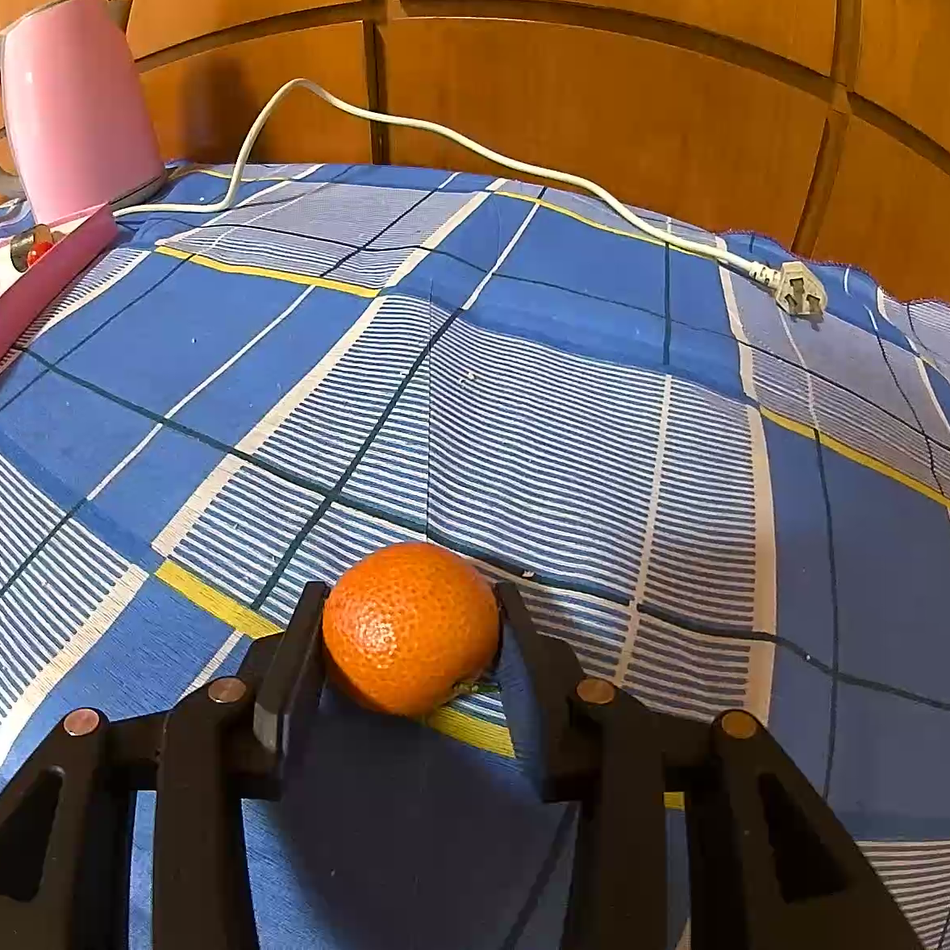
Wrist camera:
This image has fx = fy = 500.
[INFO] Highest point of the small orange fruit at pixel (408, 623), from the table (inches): 1.2
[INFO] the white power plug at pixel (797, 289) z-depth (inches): 8.6
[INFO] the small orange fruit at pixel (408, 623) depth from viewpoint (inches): 3.6
